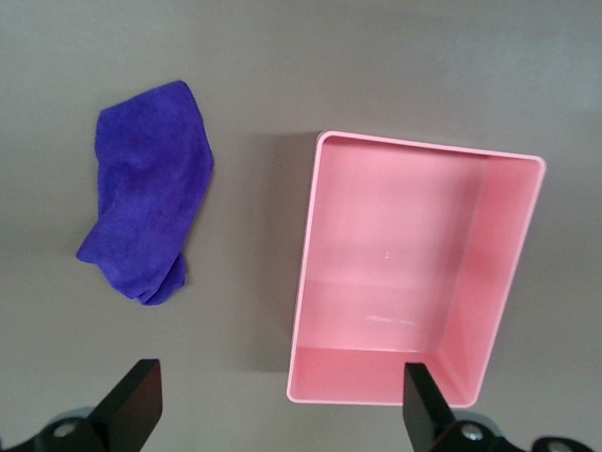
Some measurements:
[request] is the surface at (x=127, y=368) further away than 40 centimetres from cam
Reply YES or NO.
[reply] YES.
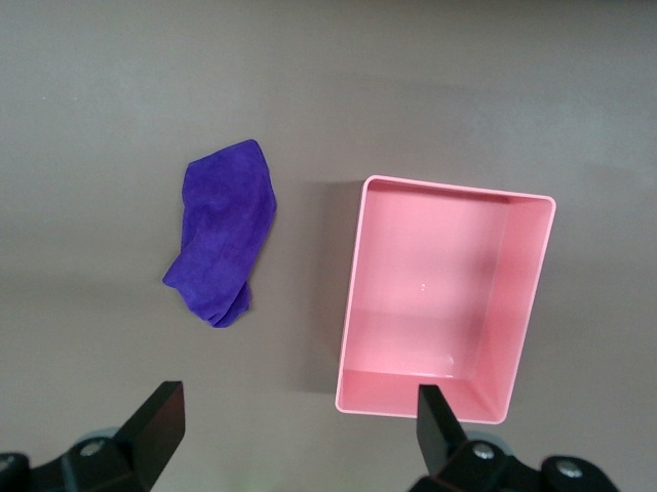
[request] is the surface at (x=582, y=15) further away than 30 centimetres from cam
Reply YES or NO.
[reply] YES.
